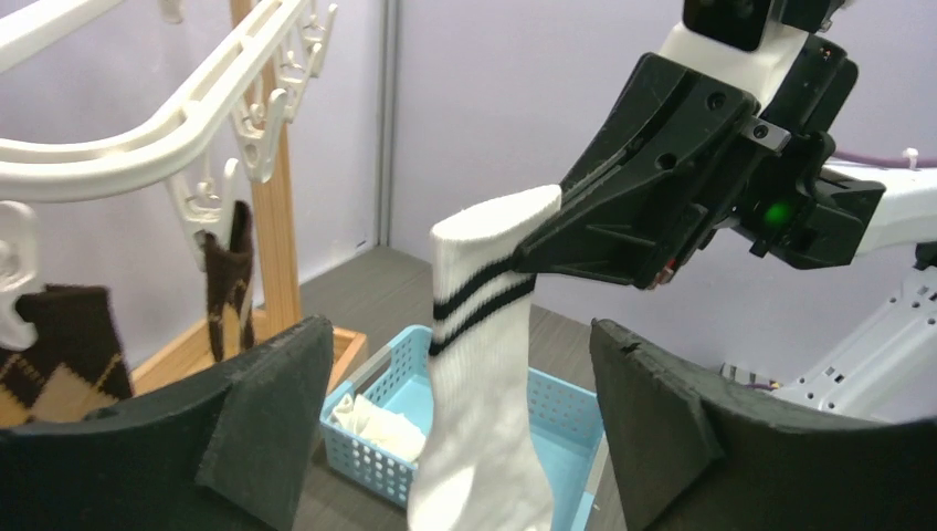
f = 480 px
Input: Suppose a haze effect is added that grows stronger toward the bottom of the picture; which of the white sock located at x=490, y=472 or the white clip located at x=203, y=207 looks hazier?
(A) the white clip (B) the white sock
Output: B
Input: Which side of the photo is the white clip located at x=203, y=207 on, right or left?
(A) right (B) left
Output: B
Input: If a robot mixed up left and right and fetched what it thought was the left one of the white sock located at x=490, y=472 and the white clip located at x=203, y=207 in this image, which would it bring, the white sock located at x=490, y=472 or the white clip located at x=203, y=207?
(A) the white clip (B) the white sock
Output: B
